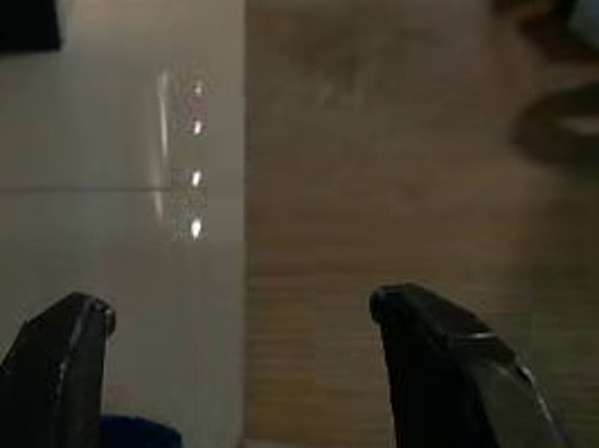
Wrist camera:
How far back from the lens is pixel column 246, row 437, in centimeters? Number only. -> 17.9
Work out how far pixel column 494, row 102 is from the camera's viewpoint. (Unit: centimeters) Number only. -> 27.0
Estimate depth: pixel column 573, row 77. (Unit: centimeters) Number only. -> 28.0
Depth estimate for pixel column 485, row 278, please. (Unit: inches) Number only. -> 8.4
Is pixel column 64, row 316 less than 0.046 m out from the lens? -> no
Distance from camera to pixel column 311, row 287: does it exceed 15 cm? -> yes
